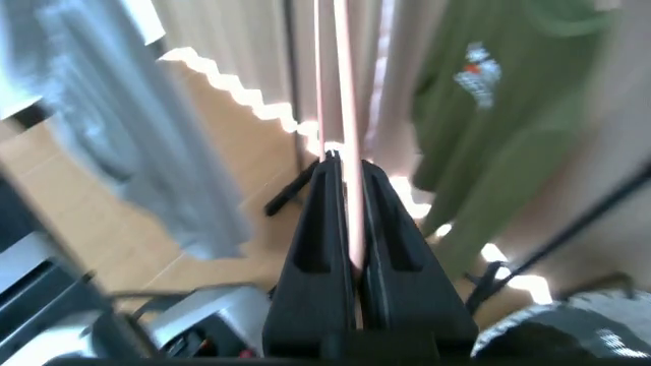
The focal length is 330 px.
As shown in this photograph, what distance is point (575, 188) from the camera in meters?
0.750

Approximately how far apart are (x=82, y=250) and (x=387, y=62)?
4.215 ft

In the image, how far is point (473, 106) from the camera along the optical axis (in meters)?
0.539

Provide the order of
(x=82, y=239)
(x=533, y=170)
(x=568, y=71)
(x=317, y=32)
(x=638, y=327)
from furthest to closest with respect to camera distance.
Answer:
(x=82, y=239), (x=317, y=32), (x=638, y=327), (x=533, y=170), (x=568, y=71)

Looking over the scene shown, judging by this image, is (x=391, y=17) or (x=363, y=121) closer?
(x=391, y=17)

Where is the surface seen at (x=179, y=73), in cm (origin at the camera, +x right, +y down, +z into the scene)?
(-77.7, -60.5, 177.4)

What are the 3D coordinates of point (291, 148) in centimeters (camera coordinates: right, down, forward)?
(-13.4, -15.6, 143.8)

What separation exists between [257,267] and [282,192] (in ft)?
0.983

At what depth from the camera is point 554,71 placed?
1.027 feet

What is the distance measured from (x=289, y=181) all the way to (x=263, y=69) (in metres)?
0.485

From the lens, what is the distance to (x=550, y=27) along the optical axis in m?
0.325

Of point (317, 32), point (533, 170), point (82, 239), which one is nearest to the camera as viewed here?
point (533, 170)

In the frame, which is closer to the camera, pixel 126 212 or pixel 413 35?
pixel 413 35

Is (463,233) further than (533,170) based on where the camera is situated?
Yes

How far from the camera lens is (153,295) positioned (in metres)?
1.118

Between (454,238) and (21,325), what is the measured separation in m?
0.597

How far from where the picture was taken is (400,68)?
0.874 metres

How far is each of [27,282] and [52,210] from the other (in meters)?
1.260

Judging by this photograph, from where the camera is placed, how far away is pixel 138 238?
1.246 metres

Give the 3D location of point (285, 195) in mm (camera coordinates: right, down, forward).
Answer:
(-142, 43, 1266)

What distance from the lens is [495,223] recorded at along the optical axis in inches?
18.80

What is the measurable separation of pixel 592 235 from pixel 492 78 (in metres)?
0.636

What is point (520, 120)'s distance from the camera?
36.5 cm
